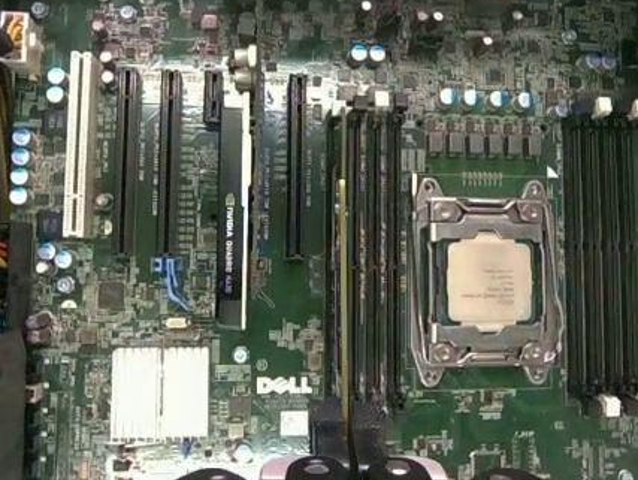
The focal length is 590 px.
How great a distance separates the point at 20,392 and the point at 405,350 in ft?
0.570

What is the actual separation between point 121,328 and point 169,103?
0.358 feet

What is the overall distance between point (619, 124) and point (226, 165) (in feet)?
0.681

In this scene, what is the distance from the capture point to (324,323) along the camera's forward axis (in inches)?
11.47

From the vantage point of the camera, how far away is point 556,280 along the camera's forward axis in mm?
306

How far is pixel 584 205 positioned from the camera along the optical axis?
30.6 cm

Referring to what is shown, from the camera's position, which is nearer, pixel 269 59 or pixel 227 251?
pixel 227 251

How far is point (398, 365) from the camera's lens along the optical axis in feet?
0.958

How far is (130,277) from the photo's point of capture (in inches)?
11.06

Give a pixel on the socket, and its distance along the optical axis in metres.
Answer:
[489,284], 0.294 metres

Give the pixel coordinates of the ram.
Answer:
(344,284)

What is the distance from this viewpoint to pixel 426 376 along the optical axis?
29.5 cm

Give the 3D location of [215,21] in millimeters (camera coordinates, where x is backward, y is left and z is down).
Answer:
(-285, 51, -108)

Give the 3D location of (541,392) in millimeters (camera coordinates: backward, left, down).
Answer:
(-304, -112, 77)

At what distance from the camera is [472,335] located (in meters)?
0.293

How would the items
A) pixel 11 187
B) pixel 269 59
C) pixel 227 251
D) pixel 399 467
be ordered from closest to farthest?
pixel 399 467 < pixel 227 251 < pixel 11 187 < pixel 269 59

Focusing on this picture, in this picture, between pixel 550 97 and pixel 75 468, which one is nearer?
pixel 75 468

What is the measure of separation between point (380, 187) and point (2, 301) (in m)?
0.179

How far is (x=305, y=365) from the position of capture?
0.291m
